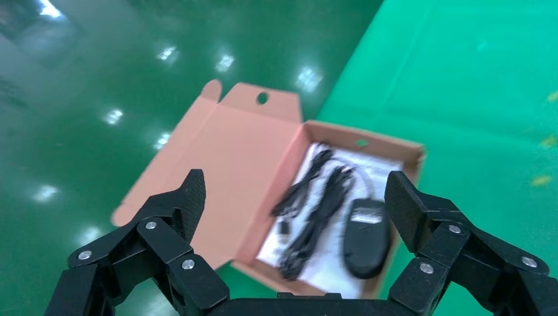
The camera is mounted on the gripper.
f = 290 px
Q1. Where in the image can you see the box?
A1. [368, 139]

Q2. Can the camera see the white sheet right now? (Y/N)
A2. Y

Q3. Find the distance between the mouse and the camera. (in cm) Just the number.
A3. 35.8

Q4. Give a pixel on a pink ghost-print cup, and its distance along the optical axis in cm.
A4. Pink ghost-print cup not found

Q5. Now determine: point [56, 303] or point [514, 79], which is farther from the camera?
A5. point [514, 79]

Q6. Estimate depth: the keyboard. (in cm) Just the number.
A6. No keyboard visible

